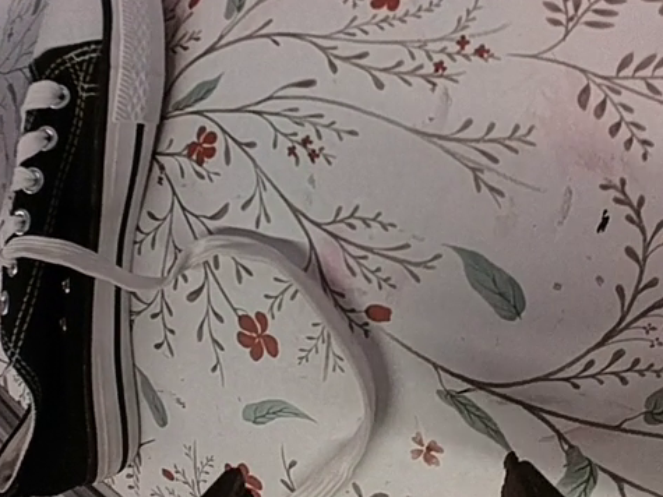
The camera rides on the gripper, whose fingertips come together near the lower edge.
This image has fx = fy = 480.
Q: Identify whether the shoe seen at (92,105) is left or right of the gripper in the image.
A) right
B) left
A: B
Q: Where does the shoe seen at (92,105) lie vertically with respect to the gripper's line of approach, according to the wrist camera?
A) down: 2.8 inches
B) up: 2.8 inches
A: B
